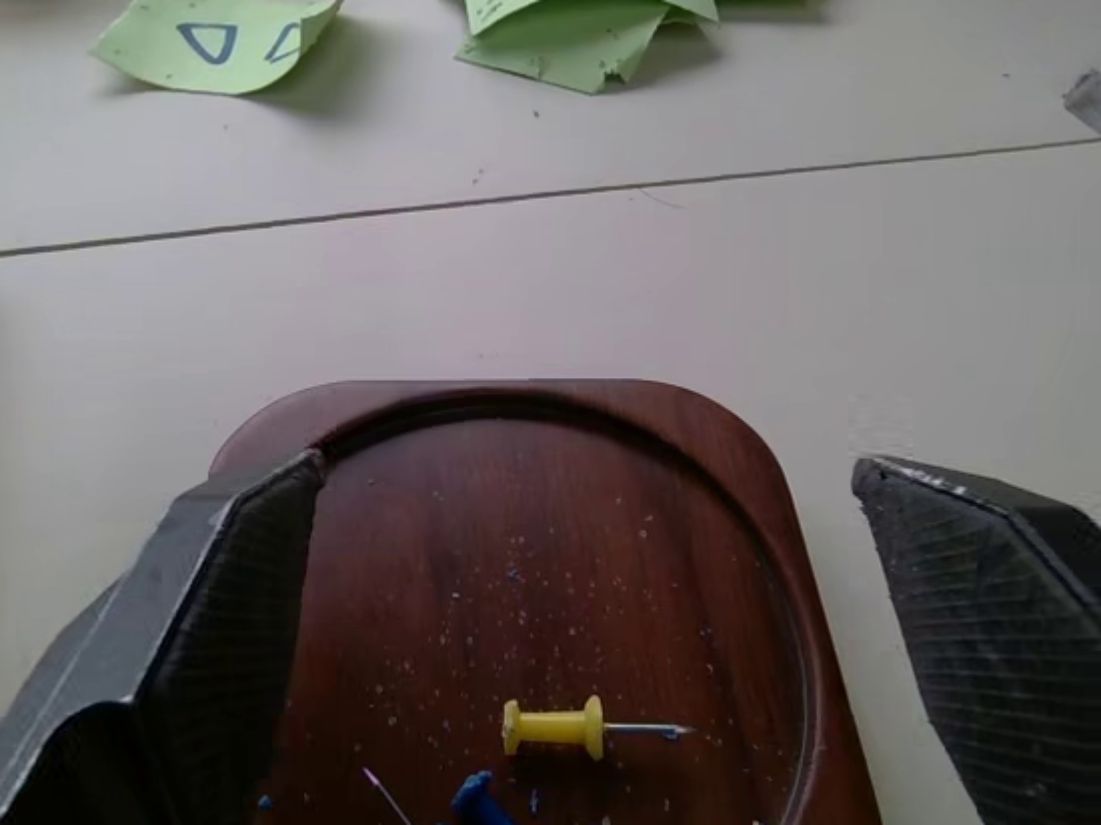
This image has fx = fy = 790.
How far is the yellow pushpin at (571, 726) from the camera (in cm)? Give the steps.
True span ≈ 2.7 cm
Edges: (503, 722), (685, 734)
Span in pixels = √((685 - 503)² + (734 - 722)²) = 182 px
Depth = focal length · true span / span in pixels = 790 · 2.7 / 182 = 11.7 cm
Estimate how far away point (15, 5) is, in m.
0.251
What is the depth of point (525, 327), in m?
0.172
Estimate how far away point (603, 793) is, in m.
0.109
